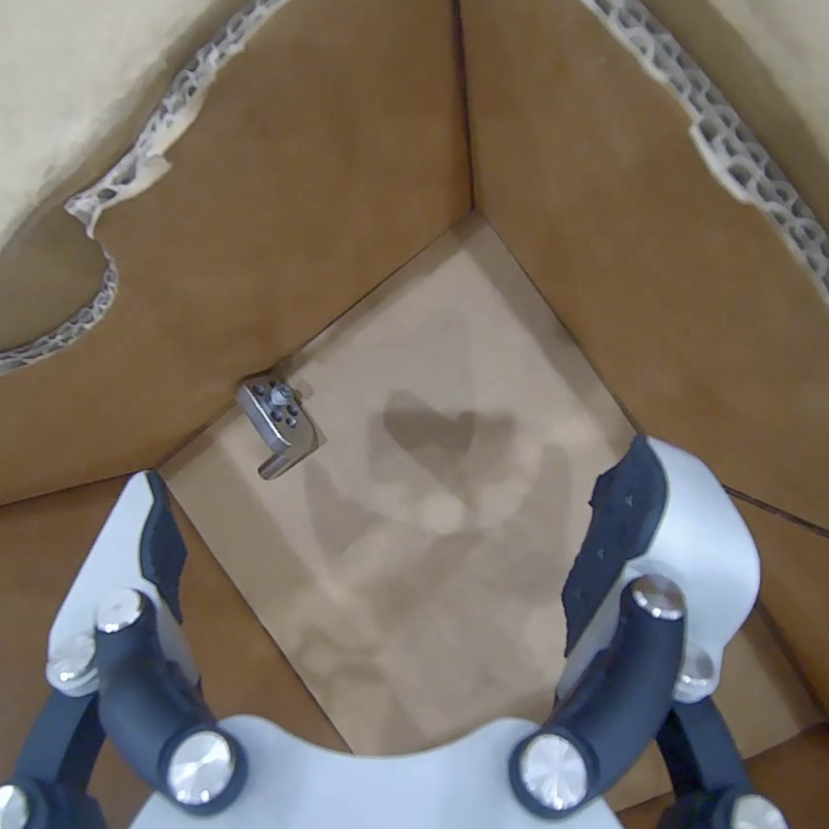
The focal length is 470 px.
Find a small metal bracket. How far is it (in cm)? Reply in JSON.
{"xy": [271, 405], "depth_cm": 21.2}
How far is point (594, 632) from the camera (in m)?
0.08
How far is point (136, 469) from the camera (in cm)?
23.2
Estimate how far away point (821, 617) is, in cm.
14.4
